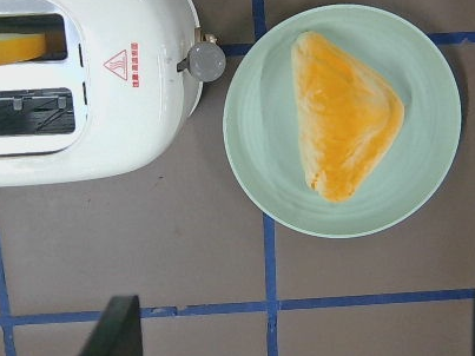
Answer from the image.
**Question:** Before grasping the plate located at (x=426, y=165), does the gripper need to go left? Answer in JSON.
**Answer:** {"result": false}

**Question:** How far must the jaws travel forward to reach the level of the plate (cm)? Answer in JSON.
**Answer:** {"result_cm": 31.6}

